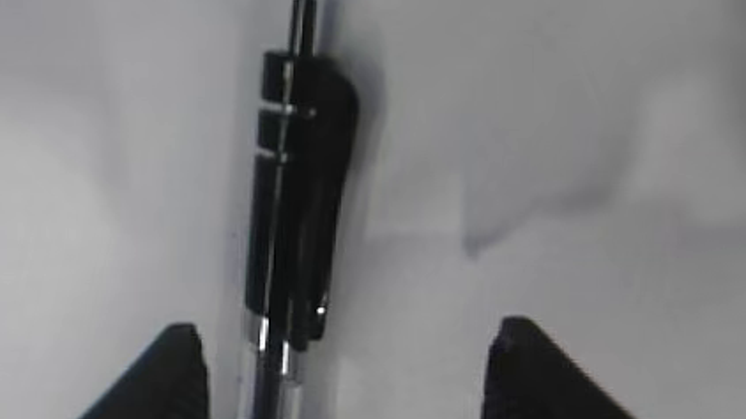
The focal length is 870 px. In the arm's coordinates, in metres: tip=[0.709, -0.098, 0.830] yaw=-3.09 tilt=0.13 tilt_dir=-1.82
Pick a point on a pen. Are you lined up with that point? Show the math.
Pen: at (285, 216)
Where the gripper would land: (334, 278)
Error right in the picture ≈ -0.008 m
Error up in the picture ≈ 0.012 m
Picture right, in the arm's axes = (cos(yaw), sin(yaw)) = (cos(-3.09), sin(-3.09)) = (-0.999, -0.052)
Picture up, in the arm's axes = (-sin(yaw), cos(yaw)) = (0.052, -0.999)
Move = error right · picture right + error up · picture up = -0.008 · (-0.999, -0.052) + 0.012 · (0.052, -0.999) = (0.009, -0.012) m
Target = tip + move = (0.709, -0.098) + (0.009, -0.012) = (0.718, -0.110) m
Distance to move = √(0.009² + (-0.012)²) = 0.015 m
Lined up (within 0.02 m)? 0.015 < 0.02, so yes
